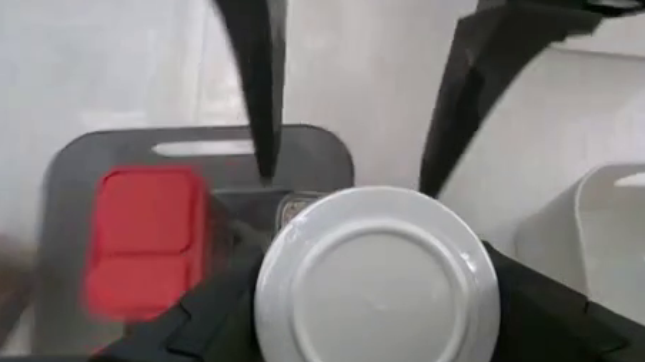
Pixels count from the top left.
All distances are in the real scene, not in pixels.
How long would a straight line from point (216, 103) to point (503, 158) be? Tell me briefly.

Approximately 177 mm.

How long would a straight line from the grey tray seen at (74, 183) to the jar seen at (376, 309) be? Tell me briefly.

Approximately 171 mm.

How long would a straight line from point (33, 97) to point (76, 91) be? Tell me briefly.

Approximately 25 mm.

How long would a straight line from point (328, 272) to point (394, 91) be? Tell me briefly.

Approximately 223 mm.

